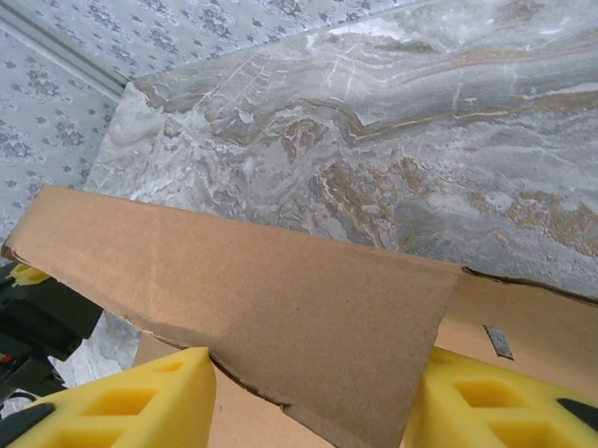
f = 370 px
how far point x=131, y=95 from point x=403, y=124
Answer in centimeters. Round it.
About 51 centimeters.
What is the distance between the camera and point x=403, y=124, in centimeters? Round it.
Point x=403, y=124 sits about 31 centimeters away.
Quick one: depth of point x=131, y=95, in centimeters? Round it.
Its depth is about 62 centimeters.
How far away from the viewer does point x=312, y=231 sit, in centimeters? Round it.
Point x=312, y=231 sits about 32 centimeters away.
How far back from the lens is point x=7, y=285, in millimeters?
Depth: 243 millimeters.
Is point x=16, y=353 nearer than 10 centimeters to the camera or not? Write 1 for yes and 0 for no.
0
